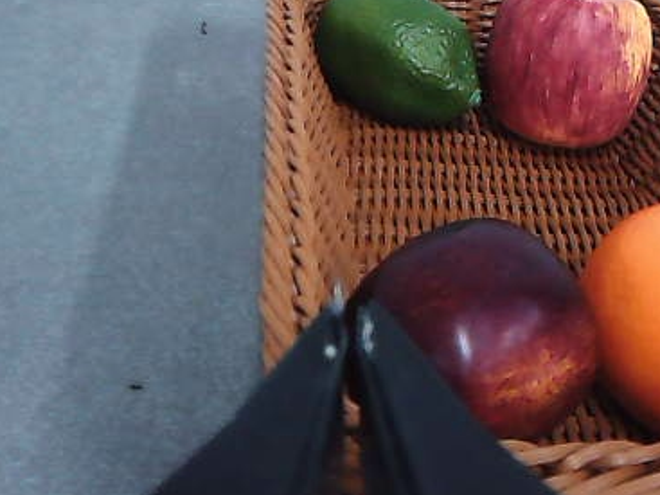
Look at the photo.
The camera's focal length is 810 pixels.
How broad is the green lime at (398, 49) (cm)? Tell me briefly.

The width of the green lime at (398, 49) is 5.8 cm.

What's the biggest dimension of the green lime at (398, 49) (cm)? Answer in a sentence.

The longest visible dimension of the green lime at (398, 49) is 8.2 cm.

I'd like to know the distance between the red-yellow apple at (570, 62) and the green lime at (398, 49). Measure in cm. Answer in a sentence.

Taking depth into account, the red-yellow apple at (570, 62) and the green lime at (398, 49) are 7.2 cm apart.

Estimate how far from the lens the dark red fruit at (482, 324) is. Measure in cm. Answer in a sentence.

The distance from the camera to the dark red fruit at (482, 324) is 19.9 cm.

